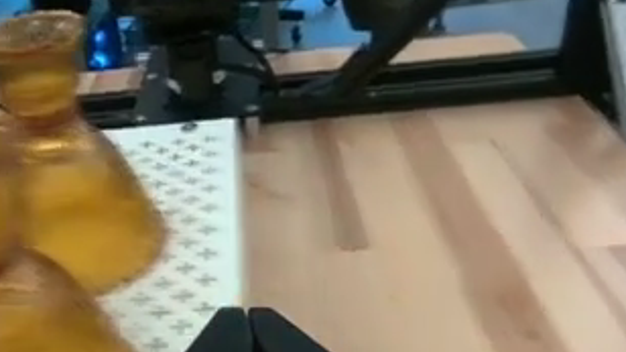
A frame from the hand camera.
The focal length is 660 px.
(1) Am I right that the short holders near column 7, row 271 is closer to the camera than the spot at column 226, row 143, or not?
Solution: yes
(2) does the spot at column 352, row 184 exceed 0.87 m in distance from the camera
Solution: no
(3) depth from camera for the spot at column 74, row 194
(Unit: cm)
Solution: 23.0 cm
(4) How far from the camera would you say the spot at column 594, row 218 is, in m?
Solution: 0.542 m
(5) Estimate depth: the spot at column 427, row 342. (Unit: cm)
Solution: 42.5 cm
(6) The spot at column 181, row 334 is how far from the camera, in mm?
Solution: 222 mm
